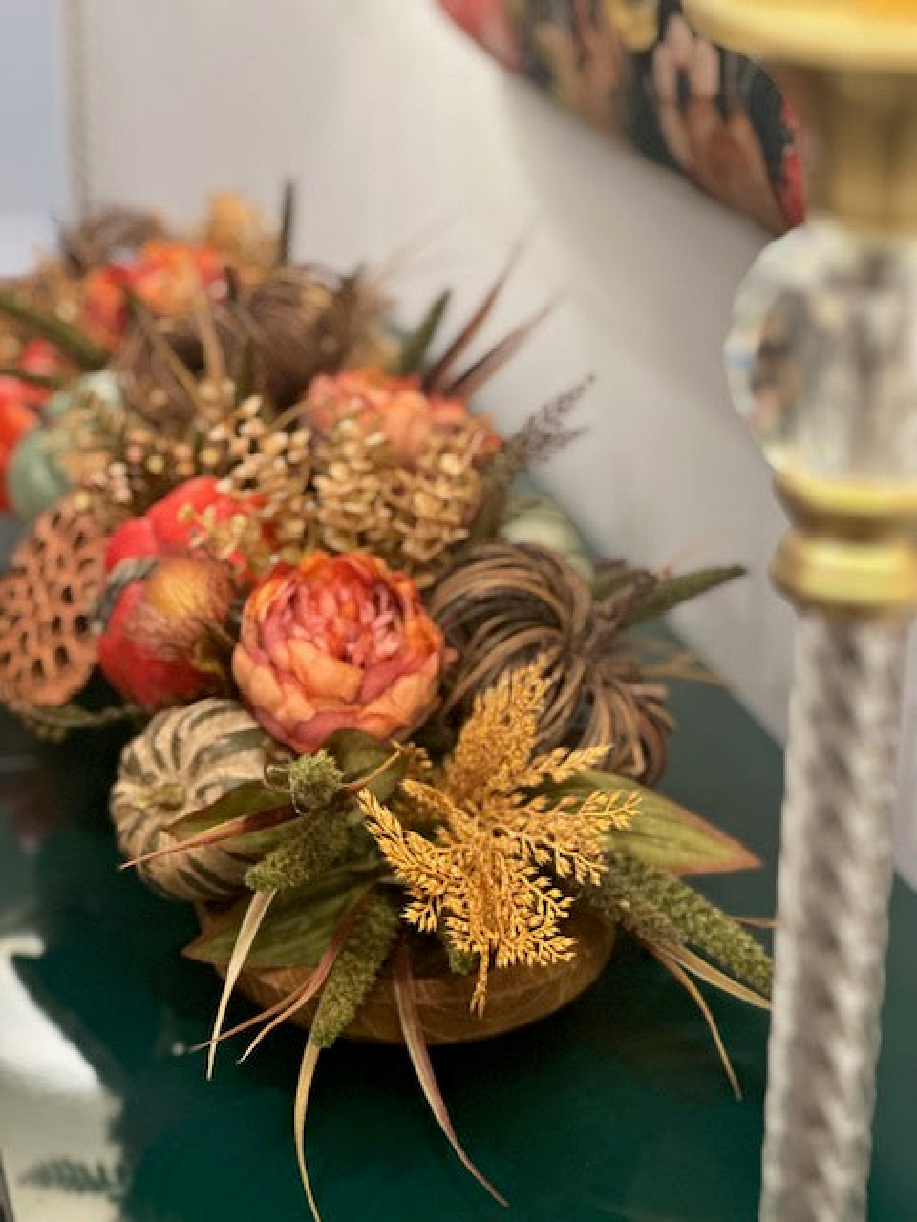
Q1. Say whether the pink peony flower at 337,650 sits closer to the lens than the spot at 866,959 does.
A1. No

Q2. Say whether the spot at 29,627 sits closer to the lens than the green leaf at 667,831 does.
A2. No

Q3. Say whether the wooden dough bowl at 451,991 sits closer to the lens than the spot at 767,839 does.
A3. Yes

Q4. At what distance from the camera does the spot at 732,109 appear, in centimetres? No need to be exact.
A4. 163 centimetres, roughly.

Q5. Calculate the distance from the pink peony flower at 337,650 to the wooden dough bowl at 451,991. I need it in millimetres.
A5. They're about 173 millimetres apart.

